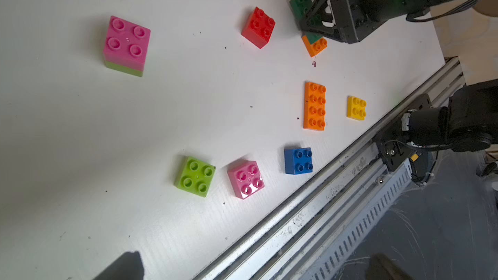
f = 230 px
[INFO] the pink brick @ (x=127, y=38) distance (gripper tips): 195 mm
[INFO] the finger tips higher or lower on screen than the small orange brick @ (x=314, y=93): lower
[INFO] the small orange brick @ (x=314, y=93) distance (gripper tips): 273 mm
